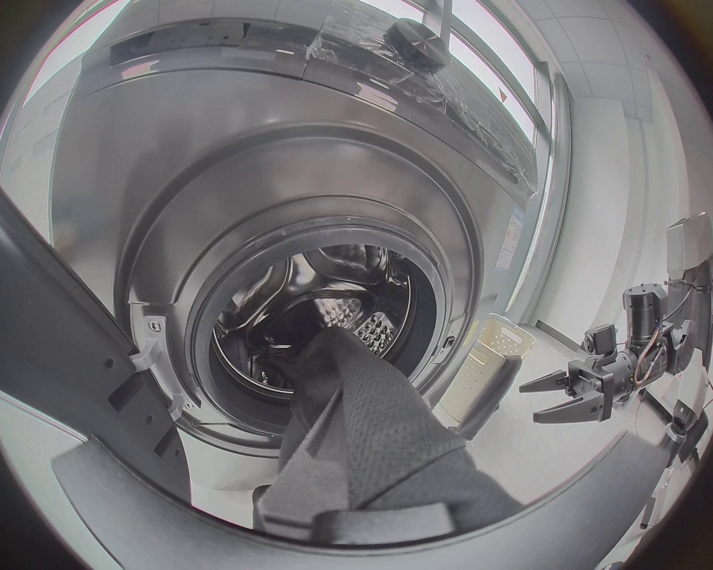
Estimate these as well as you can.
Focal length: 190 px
The distance from the camera to point (223, 388) comes out to 17.6cm.
The vector from point (334, 197) to point (236, 316) has a length of 43.1cm.
In the depth comparison of point (235, 252) and point (282, 282), the closer one is point (235, 252).
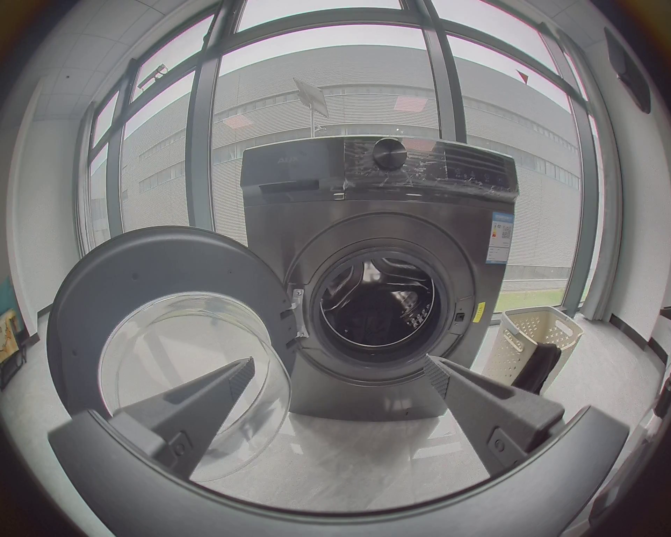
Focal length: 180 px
The distance from the camera to point (377, 384) comes out to 45.8cm.
The vector from point (377, 384) to the open door located at (175, 321) has a length of 50.4cm.
In the depth comparison of point (404, 409) and the open door located at (175, 321), the closer one is the open door located at (175, 321).
